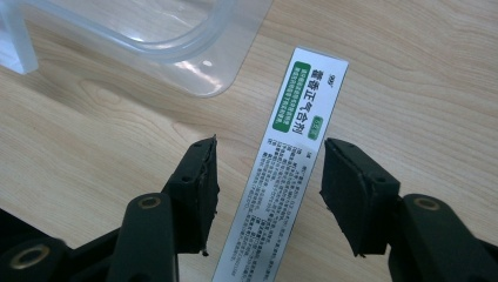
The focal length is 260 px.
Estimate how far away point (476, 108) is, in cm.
20.9
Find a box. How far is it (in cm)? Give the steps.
Location: (294, 159)
Opposite edges: (255, 162), (308, 181)
Size in pixels = sqrt((308 - 255)^2 + (181 - 162)^2) = 56 px
True size: about 2.6 cm
Distance = focal length * true size / size in pixels = 260 * 2.6 / 56 = 12.1 cm
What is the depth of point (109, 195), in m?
0.219
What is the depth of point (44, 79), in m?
0.236
